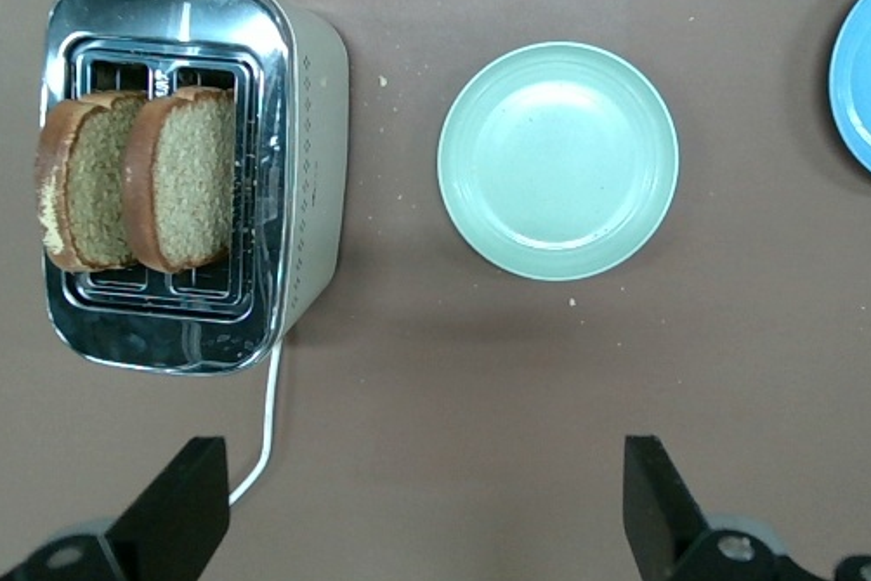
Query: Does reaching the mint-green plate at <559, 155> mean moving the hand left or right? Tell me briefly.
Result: Right, as far as I can tell.
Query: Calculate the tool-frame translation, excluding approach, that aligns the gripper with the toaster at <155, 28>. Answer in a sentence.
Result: Shift 6.8 in to the left and 5.5 in up.
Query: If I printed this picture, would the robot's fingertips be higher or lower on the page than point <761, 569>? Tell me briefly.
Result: The robot's fingertips are higher in the picture.
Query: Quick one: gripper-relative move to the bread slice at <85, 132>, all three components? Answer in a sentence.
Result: It needs 8.0 in to the left, 3.1 in up and 8.3 in forward.
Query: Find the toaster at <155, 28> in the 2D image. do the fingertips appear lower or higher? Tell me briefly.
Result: In the 2D image, the fingertips appear lower than the toaster at <155, 28>.
